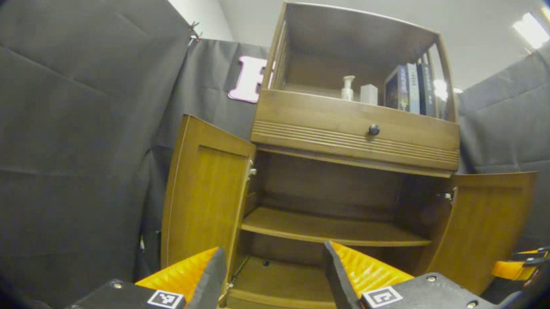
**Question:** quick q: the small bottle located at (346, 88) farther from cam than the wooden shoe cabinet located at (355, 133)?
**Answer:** Yes.

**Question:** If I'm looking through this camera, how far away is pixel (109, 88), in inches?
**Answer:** 28.0 inches.

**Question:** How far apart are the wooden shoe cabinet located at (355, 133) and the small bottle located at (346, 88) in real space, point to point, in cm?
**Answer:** 38.8 centimeters.

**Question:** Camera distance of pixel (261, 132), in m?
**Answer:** 0.543 meters.

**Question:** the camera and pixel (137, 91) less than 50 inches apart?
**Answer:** Yes.

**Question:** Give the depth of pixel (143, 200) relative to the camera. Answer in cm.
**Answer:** 96.9 centimeters.

